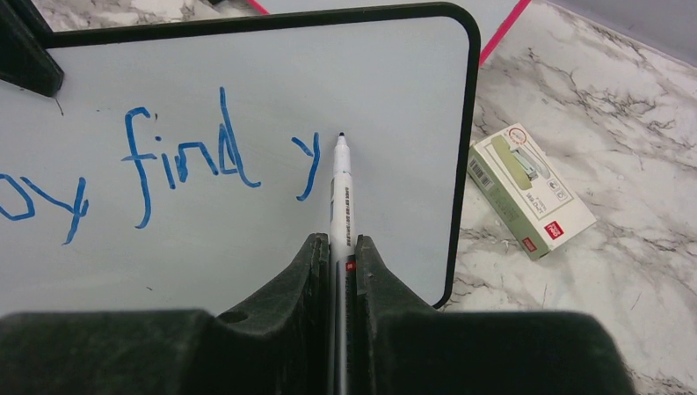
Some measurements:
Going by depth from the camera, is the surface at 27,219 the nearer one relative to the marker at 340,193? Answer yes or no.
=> no
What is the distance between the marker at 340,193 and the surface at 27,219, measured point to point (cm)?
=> The surface at 27,219 lies at a distance from the marker at 340,193 of about 17.4cm.
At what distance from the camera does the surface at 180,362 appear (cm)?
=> The range from the camera to the surface at 180,362 is 3.7cm.
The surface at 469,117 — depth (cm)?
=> The surface at 469,117 appears at a camera distance of 20.0cm.
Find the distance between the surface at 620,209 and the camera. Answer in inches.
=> The camera sees the surface at 620,209 at a depth of 14.0in.
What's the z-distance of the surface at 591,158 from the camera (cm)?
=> In camera coordinates, the surface at 591,158 has a depth of 37.2cm.
